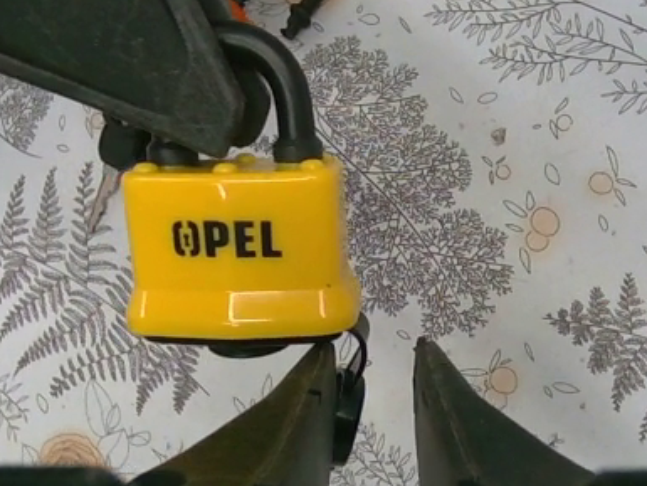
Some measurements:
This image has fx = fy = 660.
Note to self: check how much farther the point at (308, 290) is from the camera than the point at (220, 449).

The gap is 0.048 m.

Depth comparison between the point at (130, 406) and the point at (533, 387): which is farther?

The point at (130, 406).

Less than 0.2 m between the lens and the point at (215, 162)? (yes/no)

yes

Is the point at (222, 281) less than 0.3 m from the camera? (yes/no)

yes

